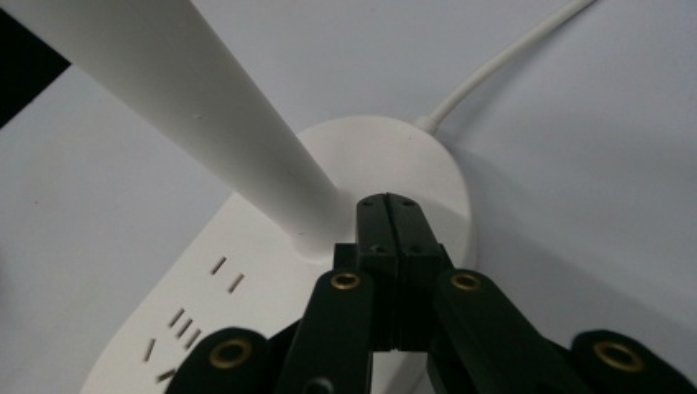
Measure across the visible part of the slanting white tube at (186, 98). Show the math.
Real size ≈ 2.0 cm
Opposite edges: (161, 130), (225, 51)
Size in the image = √((225 − 161)² + (130 − 51)²) = 102 px
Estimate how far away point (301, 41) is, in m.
0.24
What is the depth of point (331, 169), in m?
0.14
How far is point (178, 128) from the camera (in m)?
0.07
